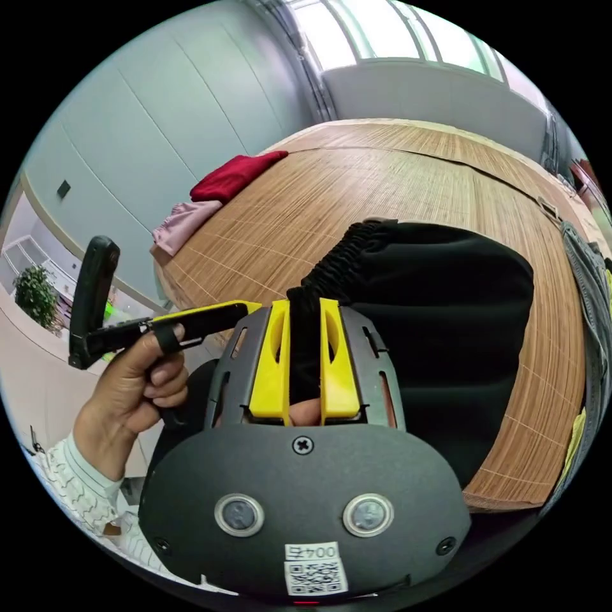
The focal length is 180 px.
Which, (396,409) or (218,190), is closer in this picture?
(396,409)

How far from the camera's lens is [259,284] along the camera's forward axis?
0.296 meters

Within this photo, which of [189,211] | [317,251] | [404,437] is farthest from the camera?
[189,211]

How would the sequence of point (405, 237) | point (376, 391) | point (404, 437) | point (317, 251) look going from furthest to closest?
point (317, 251)
point (405, 237)
point (376, 391)
point (404, 437)

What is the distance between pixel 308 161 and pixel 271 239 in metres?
0.450

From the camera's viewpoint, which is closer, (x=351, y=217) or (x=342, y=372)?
(x=342, y=372)

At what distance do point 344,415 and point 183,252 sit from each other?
0.640m

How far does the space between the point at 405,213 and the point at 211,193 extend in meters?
0.703

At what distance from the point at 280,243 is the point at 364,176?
300 mm

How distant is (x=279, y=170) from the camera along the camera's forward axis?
559 mm

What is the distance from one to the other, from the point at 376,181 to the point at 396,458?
1.638 ft

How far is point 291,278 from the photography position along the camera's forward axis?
28.0 cm

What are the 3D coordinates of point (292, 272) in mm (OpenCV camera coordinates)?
(-25, -63, 284)

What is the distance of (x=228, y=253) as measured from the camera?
1.229 feet

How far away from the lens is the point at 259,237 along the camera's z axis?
36.3 cm

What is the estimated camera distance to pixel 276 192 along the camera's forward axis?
459 millimetres

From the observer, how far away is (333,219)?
0.318 m

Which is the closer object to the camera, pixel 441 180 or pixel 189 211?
pixel 441 180

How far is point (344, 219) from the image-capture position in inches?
12.15

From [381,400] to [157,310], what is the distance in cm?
183.8

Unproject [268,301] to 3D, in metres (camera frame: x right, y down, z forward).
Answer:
(-0.063, -0.015, 0.271)

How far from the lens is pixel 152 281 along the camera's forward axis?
113.3 cm

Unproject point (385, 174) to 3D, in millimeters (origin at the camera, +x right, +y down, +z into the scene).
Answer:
(200, -354, 357)
